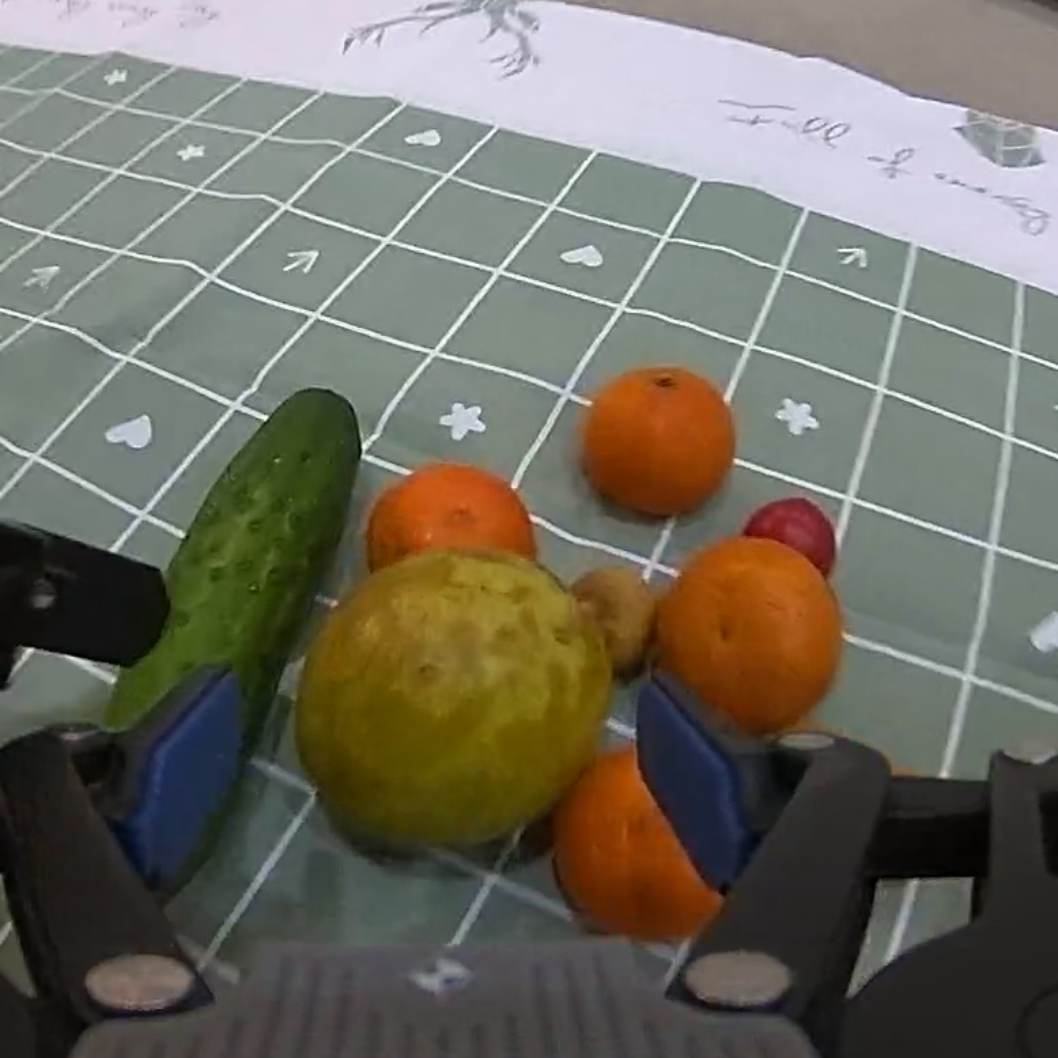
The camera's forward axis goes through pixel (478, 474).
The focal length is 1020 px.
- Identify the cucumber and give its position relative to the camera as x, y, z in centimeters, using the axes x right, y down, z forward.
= (-4.6, 2.5, 24.7)
